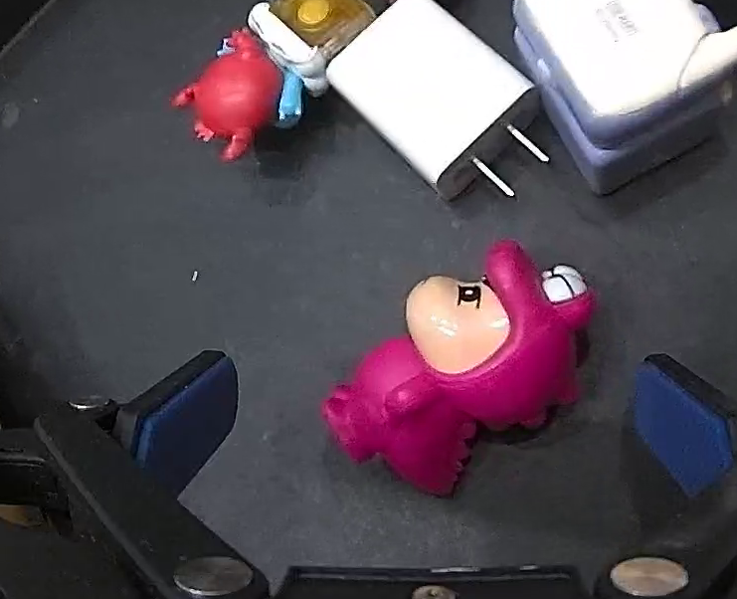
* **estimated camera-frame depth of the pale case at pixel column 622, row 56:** 141 millimeters
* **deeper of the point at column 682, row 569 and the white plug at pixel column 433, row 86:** the white plug at pixel column 433, row 86
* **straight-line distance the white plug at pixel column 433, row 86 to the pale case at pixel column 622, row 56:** 53 millimeters
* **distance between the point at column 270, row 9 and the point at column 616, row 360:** 132 millimeters
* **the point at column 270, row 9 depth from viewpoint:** 196 millimeters
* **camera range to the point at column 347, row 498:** 184 millimeters
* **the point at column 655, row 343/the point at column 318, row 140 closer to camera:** the point at column 655, row 343
